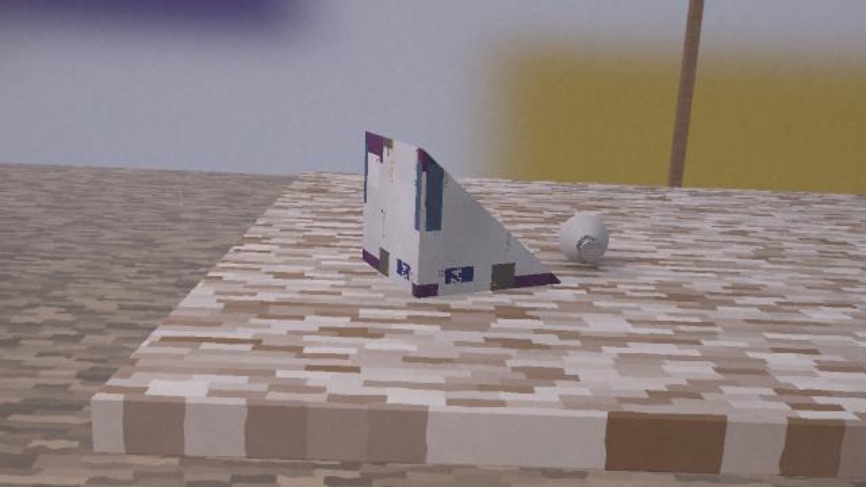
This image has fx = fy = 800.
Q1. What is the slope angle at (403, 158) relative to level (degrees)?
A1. Approximately 90 degrees.

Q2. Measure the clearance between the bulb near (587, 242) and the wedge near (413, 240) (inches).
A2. Approximately 1.1 inches.

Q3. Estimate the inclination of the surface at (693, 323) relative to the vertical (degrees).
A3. Approximately 90 degrees.

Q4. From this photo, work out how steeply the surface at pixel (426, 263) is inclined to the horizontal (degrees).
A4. Approximately 90 degrees.

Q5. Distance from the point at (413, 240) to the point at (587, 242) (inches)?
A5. Approximately 5.6 inches.

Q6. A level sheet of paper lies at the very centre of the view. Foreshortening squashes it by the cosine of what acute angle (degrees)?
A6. Approximately 76 degrees.

